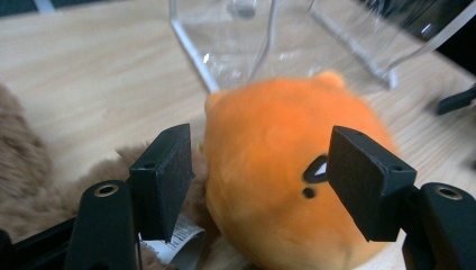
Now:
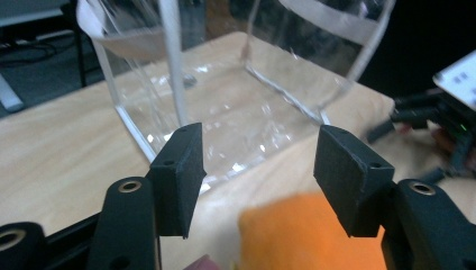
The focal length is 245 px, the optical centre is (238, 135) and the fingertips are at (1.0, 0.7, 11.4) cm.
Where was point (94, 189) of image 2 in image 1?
[145, 96]
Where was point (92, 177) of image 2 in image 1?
[144, 84]
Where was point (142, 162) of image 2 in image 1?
[194, 81]
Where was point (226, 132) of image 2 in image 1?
[283, 68]
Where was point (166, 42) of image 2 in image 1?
out of view
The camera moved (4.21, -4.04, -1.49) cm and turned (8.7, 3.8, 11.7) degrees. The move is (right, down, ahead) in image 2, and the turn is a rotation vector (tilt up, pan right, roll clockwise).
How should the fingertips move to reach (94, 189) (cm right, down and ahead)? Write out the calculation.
Match in image 1: (145, 96)
Lens distortion: small
With the camera's turn undone = (145, 96) rotated by (-8.7, -3.8, -11.7) degrees = (124, 154)
Parallax in y = 154 − 189 = -35 px
Pixels from centre = 154 − 135 = 19 px
Depth = (focal length × move down − pixels from centre × move ahead) ÷ parallax = (245 × (-4.04) − 19 × (-1.49)) ÷ (-35) = (-989.8 − (-28.31)) ÷ (-35) = -961.49 ÷ (-35) = 27.5 cm
Right of the camera = (x − centre x) × depth ÷ focal length = (94 − 238) × 27.5 ÷ 245 = -16.2 cm
Down from the camera = (y − centre y) × depth ÷ focal length = (189 − 135) × 27.5 ÷ 245 = 6.1 cm
From the fingertips = (right, down, depth) − fingertips = (-16.2, 6.1, 27.5) − (1.0, 0.7, 11.4) = (-17.2, 5.4, 16.1) cm
Between the fingers? no
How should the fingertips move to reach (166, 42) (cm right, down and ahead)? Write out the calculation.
Match in image 1: out of view, so can't triangulate
Estimated depth ≈ 15.1 cm
Right of the camera = (x − centre x) × depth ÷ focal length = (166 − 238) × 15.1 ÷ 245 = -4.4 cm
Down from the camera = (y − centre y) × depth ÷ focal length = (42 − 135) × 15.1 ÷ 245 = -5.7 cm
From the fingertips = (right, down, depth) − fingertips = (-4.4, -5.7, 15.1) − (1.0, 0.7, 11.4) = (-5.4, -6.4, 3.7) cm
Between the fingers? no
